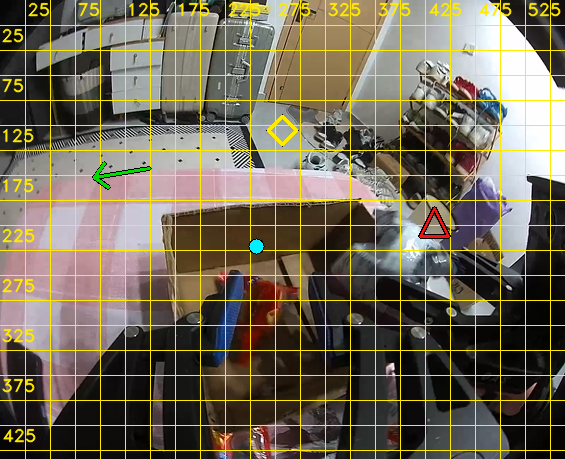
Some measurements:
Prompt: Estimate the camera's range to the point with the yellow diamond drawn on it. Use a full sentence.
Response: The distance between the lens and the point with the yellow diamond drawn on it is 148.2 centimeters.

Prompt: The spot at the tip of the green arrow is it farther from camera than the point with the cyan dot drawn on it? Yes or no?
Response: yes

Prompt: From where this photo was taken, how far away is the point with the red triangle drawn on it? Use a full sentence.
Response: Looking through the camera, the point with the red triangle drawn on it is about 81.1 centimeters away.

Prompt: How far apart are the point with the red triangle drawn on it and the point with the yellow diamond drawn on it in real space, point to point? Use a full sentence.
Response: The actual distance between the point with the red triangle drawn on it and the point with the yellow diamond drawn on it is close to 117.2 centimeters.

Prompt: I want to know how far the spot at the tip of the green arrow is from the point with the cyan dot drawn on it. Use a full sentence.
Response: Between the spot at the tip of the green arrow and the point with the cyan dot drawn on it, the distance is 30.7 centimeters.

